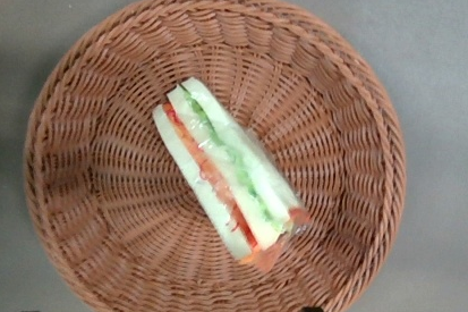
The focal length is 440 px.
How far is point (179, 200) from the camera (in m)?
0.379
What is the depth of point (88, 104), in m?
0.354
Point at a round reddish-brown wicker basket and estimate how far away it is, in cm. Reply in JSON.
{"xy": [87, 124], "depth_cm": 36.3}
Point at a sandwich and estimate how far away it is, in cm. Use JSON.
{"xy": [231, 173], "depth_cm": 28.5}
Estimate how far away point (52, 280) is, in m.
0.423
